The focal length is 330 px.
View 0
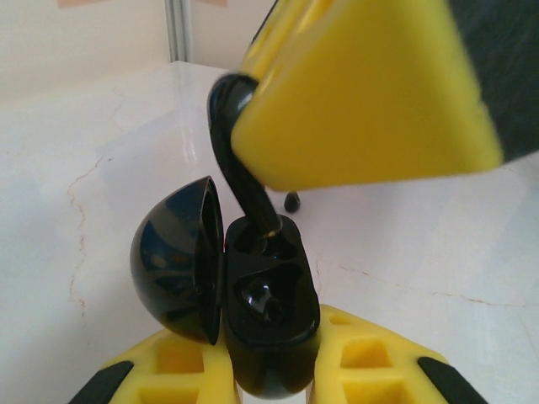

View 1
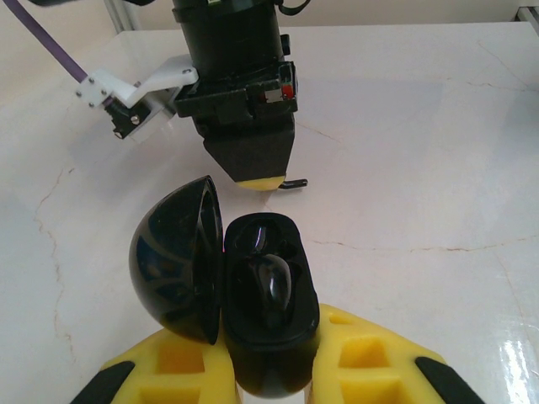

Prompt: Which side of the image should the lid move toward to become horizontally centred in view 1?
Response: Right.

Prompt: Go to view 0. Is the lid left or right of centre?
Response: Left.

